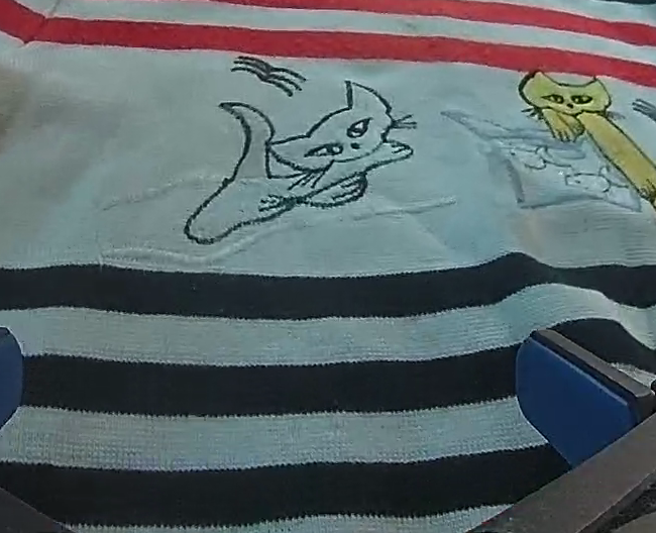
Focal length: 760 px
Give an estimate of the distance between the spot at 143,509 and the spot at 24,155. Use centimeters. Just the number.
12.7

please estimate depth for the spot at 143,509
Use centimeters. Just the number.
17.4

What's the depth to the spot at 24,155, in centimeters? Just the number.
23.6

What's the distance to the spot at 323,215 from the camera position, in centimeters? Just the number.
24.8

